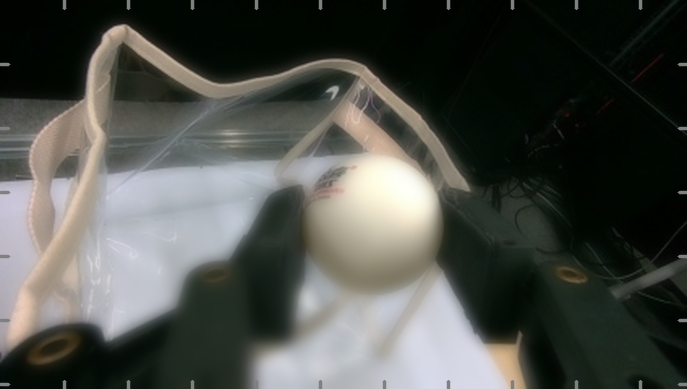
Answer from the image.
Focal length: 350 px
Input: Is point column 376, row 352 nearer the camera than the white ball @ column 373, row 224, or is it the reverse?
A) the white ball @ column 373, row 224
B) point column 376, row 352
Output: A
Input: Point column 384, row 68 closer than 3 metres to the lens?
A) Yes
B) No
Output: A
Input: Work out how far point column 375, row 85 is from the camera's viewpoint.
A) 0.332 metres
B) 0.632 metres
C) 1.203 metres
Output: A
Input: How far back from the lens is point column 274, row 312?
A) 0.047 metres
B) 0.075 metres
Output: B
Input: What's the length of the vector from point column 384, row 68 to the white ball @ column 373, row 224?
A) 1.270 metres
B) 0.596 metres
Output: A
